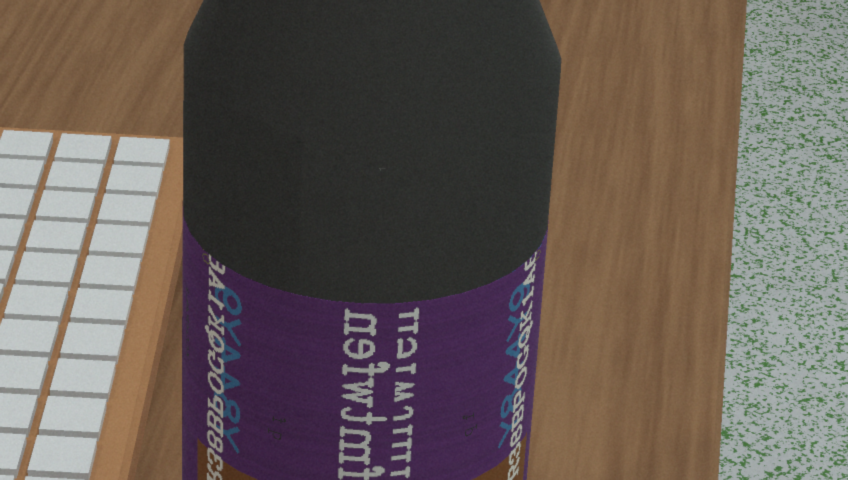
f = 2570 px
Relative to the camera, the spot at (x=239, y=323) sits at a depth of 0.514 metres.
The distance between the lens and the spot at (x=417, y=8) is 0.482 metres.
The straight-line distance between the spot at (x=551, y=8) and the spot at (x=38, y=306) is 0.303 metres.
From the viewpoint of this photo, the spot at (x=220, y=461) is 0.536 metres away.
In the comparison between the spot at (x=674, y=325) and the spot at (x=405, y=259), the closer to the camera is the spot at (x=405, y=259).
Of the spot at (x=38, y=306) and the spot at (x=551, y=8), the camera is closer to the spot at (x=38, y=306).
The direct distance between the spot at (x=405, y=259) and the spot at (x=417, y=8) works out to 0.050 metres.
The actual distance between the spot at (x=674, y=325) and the spot at (x=220, y=461) is close to 0.277 metres.
